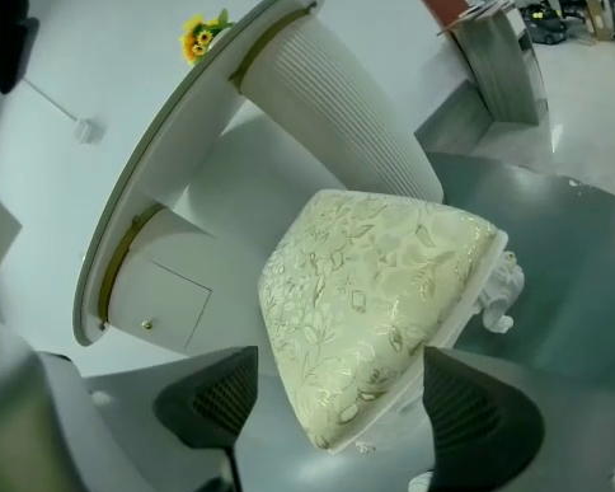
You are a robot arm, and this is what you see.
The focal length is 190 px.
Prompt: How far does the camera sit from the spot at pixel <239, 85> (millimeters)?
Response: 412 mm or so.

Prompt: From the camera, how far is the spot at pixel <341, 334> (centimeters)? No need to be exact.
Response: Roughly 15 cm from the viewpoint.

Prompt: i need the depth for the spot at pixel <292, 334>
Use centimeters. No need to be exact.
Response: Somewhere near 21 cm.

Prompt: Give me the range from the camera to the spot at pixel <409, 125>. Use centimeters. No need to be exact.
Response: That's 84 cm.

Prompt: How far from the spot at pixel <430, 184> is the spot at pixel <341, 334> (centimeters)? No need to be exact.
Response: roughly 57 cm

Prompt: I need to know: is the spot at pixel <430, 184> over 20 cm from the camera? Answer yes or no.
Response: yes

